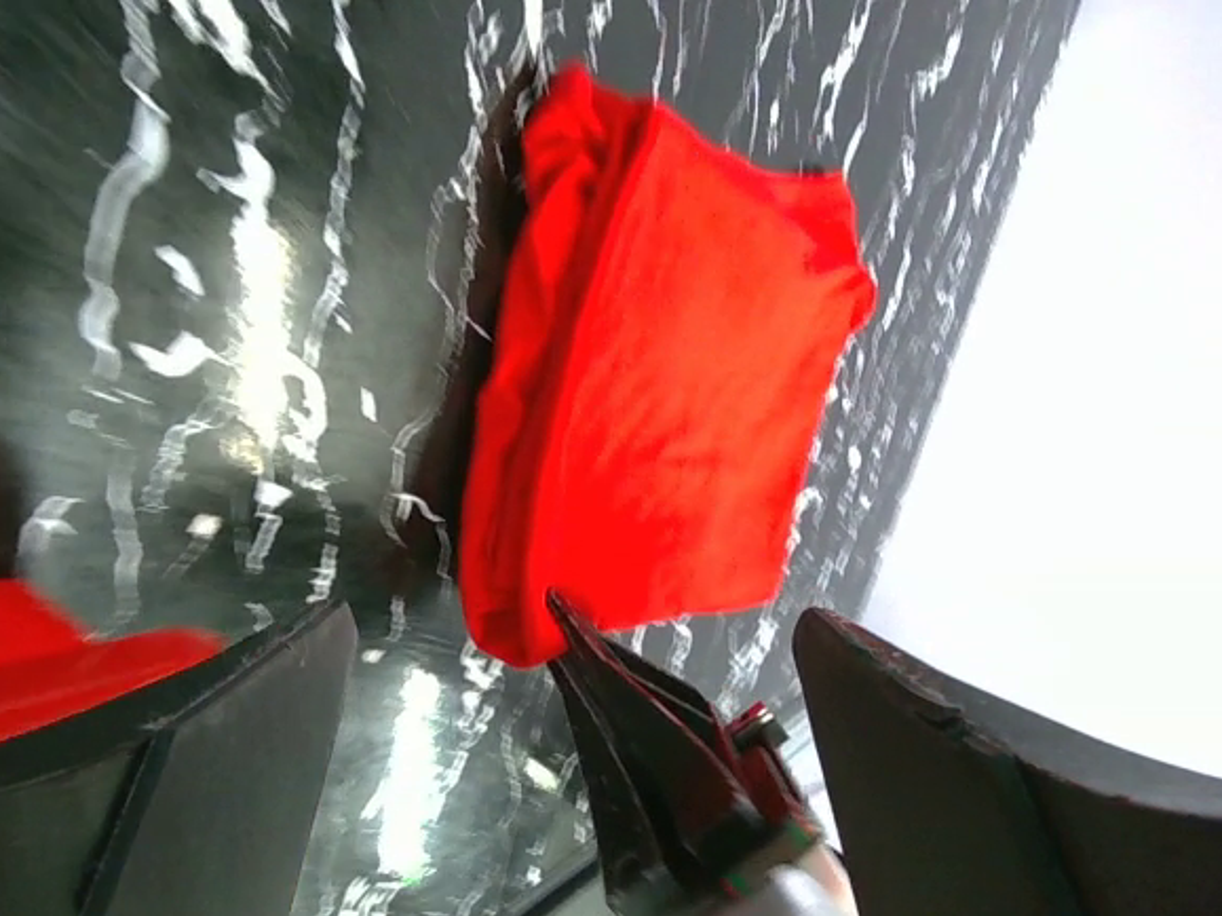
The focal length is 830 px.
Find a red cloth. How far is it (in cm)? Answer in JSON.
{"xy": [691, 290], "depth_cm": 31.3}
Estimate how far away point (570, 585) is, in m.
0.324
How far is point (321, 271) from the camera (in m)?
0.222
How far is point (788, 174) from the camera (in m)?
0.394
